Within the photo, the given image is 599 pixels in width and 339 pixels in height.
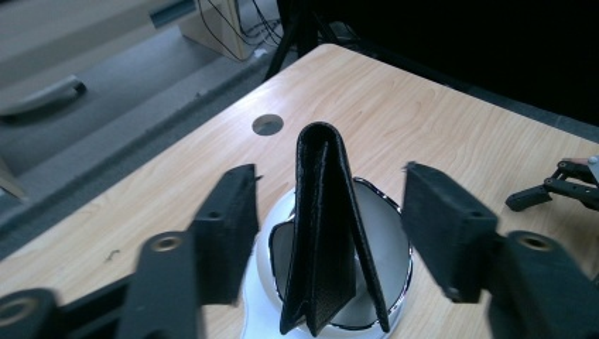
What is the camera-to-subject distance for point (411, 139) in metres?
0.438

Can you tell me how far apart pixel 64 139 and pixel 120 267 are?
136.7 cm

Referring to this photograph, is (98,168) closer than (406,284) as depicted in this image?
No

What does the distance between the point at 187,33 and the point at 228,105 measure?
0.743 m

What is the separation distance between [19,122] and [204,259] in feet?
6.418

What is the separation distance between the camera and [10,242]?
1.069 meters

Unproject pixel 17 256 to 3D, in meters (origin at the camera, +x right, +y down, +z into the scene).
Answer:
(-0.339, 0.104, 0.365)

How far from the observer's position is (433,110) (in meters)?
0.471

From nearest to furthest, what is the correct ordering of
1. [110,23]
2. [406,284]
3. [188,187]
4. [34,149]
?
[406,284] < [188,187] < [110,23] < [34,149]

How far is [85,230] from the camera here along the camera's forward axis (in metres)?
0.382

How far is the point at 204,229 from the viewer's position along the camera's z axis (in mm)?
71

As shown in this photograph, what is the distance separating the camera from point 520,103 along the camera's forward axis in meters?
1.235

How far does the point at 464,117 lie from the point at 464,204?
0.445 m

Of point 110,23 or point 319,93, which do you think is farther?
point 110,23

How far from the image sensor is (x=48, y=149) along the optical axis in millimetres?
1347

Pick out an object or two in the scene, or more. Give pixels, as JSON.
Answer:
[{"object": "wallet", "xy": [325, 233]}]

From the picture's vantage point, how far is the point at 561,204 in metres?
0.356

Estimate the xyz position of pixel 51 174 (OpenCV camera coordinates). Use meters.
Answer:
(-1.023, 0.019, 1.252)
